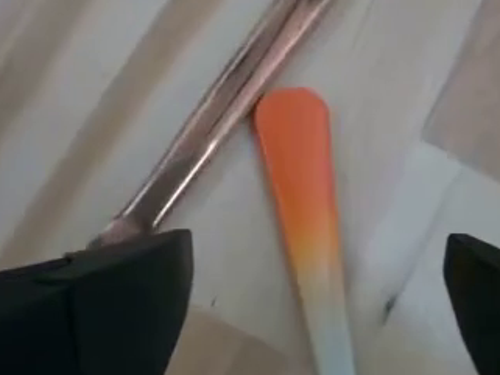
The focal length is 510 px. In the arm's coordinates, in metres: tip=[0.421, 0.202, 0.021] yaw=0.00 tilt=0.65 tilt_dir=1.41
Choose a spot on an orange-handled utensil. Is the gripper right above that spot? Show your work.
Orange-handled utensil: at (298, 203)
Spot straight below the gripper: (299, 266)
Gap right in the image ≈ -0.001 m
Gap up in the image ≈ 0.017 m
Image right, in the arm's axes = (cos(yaw), sin(yaw)) = (cos(0.00), sin(0.00)) = (1.000, 0.000)
Image up, in the arm's axes = (-sin(yaw), cos(yaw)) = (0.000, 1.000)
Move = gap right × image right + gap up × image up = -0.001 × (1.000, 0.000) + 0.017 × (0.000, 1.000) = (-0.001, 0.017) m
New position = tip + move = (0.421, 0.202) + (-0.001, 0.017) = (0.420, 0.219) m
Distance to move = √((-0.001)² + 0.017²) = 0.017 m
Lined up (within 0.02 m)? 0.017 < 0.02, so yes
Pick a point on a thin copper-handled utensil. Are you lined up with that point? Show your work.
Thin copper-handled utensil: at (234, 83)
Spot straight below the gripper: (299, 266)
Gap right in the image ≈ -0.019 m
Gap up in the image ≈ 0.053 m
Image right, in the arm's axes = (cos(yaw), sin(yaw)) = (cos(0.00), sin(0.00)) = (1.000, 0.000)
Image up, in the arm's axes = (-sin(yaw), cos(yaw)) = (0.000, 1.000)
Move = gap right × image right + gap up × image up = -0.019 × (1.000, 0.000) + 0.053 × (0.000, 1.000) = (-0.019, 0.053) m
New position = tip + move = (0.421, 0.202) + (-0.019, 0.053) = (0.402, 0.255) m
Distance to move = √((-0.019)² + 0.053²) = 0.056 m
Lined up (within 0.02 m)? 0.056 ≥ 0.02, so no
